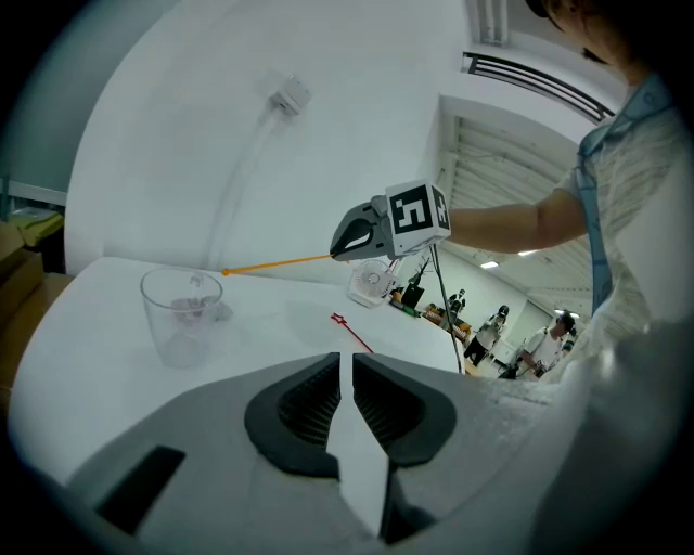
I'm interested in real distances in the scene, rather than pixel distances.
how far is it point (316, 192) to point (264, 310)
Tell me briefly.
About 44.4 cm apart.
Is there a red star stick in view? (Y/N)
Y
